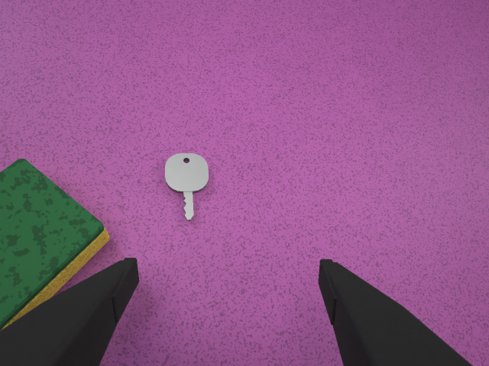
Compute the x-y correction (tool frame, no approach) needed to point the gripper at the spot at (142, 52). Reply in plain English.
73 millimetres to the left and 102 millimetres up, then it's aligned.

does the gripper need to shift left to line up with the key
Yes.

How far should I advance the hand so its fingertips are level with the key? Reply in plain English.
About 69 millimetres, forward only.

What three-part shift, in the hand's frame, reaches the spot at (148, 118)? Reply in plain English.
The move is 61 millimetres to the left, 57 millimetres up and 99 millimetres forward.

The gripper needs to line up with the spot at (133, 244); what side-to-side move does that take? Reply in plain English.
For the spot at (133, 244): 58 millimetres to the left.

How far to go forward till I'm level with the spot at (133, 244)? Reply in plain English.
Approximately 36 millimetres.

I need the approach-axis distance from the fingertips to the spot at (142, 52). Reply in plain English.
About 140 millimetres, forward only.

